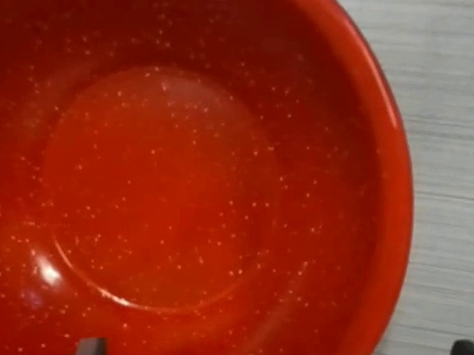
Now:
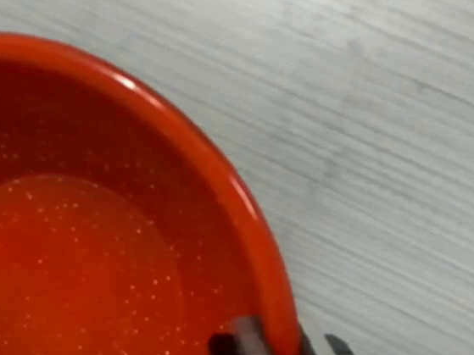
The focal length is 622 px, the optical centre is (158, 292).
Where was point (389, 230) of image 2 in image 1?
out of view
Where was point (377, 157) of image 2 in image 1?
out of view
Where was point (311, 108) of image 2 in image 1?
out of view
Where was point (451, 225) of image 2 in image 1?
out of view
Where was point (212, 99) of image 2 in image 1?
out of view
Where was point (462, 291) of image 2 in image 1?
out of view
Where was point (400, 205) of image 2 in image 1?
out of view
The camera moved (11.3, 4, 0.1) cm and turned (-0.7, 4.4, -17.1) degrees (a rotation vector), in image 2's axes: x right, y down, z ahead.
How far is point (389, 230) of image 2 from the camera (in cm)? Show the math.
In image 1: out of view, so can't triangulate
Estimated depth ≈ 19.1 cm
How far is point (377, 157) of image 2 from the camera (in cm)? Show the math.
In image 1: out of view, so can't triangulate
Estimated depth ≈ 18.7 cm
